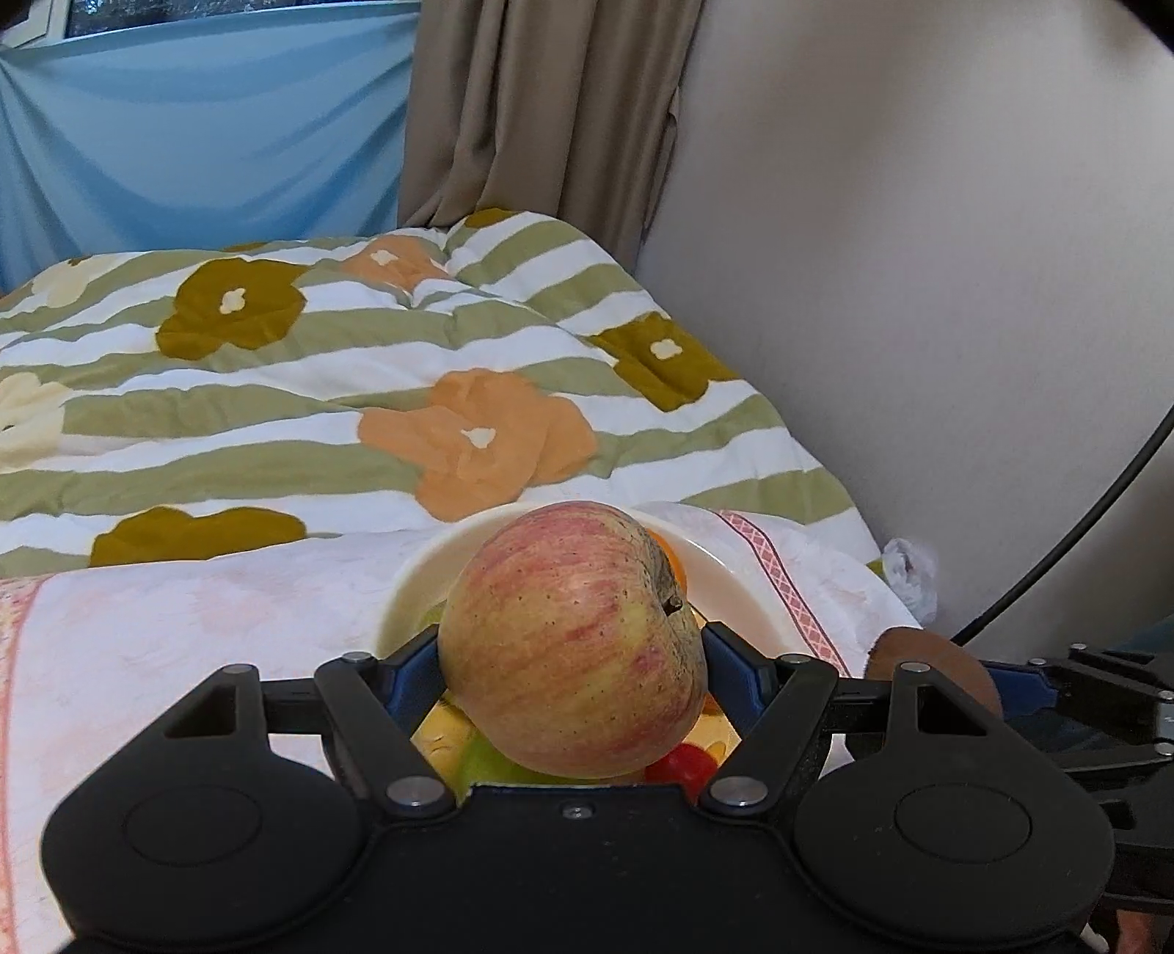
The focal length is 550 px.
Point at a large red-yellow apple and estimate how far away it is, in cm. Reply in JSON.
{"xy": [572, 657], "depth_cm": 10.7}
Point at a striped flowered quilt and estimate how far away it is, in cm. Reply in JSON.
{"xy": [193, 405], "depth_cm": 55.2}
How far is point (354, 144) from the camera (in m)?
1.011
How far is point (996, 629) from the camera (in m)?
0.677
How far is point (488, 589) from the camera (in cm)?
11.7
